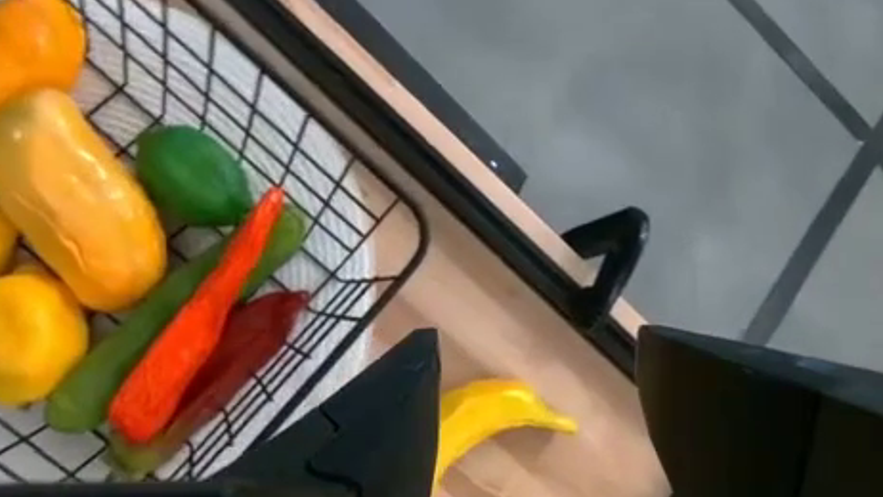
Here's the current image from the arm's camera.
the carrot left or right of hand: left
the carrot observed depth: 32.9 cm
